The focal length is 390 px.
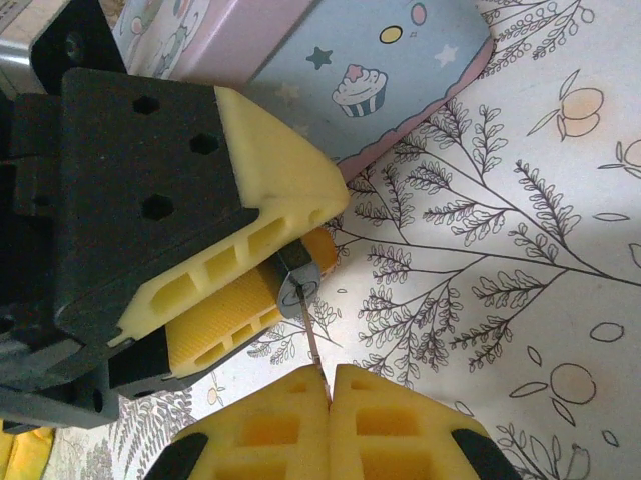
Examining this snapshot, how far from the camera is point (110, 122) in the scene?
79 mm

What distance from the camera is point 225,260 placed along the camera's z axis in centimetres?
8.6

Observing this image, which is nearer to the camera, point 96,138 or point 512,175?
point 96,138

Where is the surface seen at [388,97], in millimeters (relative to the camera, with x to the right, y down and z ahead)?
(20, -44, 121)

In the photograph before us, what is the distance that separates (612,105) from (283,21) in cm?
8.3

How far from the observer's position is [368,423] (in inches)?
2.79

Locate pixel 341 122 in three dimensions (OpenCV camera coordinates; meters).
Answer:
(0.006, -0.038, 0.125)

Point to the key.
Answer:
(311, 345)

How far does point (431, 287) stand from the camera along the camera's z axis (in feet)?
0.393

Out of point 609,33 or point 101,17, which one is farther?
point 101,17

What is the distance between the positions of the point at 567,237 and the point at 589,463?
5.0 centimetres

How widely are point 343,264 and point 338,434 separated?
0.293 ft

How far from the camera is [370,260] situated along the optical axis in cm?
14.0

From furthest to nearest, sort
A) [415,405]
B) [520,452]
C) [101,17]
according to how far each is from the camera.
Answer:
[101,17]
[520,452]
[415,405]

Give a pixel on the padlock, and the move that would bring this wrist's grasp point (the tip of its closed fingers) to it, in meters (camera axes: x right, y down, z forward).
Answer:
[297,279], offset (-0.008, -0.025, 0.010)

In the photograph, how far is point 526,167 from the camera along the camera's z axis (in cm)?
10.7

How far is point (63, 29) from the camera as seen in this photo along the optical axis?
0.119 metres

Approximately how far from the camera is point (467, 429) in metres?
0.063
